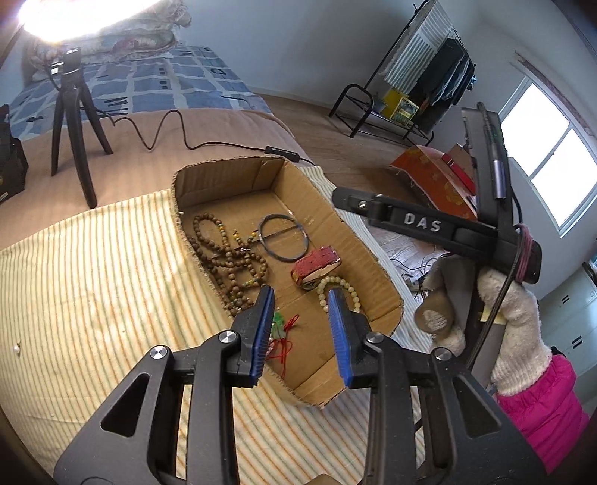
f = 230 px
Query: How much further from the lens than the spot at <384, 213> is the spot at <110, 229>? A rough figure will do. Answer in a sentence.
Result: The front-to-back separation from the spot at <384, 213> back to the spot at <110, 229> is 3 inches.
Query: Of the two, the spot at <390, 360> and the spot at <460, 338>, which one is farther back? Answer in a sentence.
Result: Of the spot at <390, 360> and the spot at <460, 338>, the one sitting further away is the spot at <460, 338>.
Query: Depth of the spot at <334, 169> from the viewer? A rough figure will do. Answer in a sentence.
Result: The depth of the spot at <334, 169> is 48 inches.
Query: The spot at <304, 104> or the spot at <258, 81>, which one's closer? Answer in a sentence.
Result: Of the spot at <304, 104> and the spot at <258, 81>, the one nearer the lens is the spot at <258, 81>.
